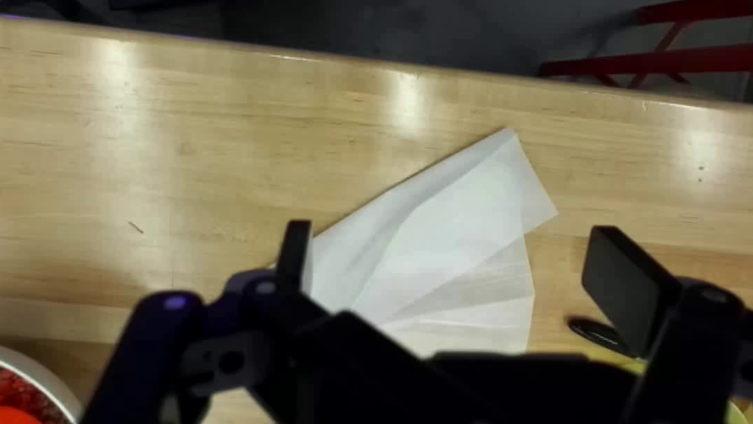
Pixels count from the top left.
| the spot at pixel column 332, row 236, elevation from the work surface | 0 millimetres |
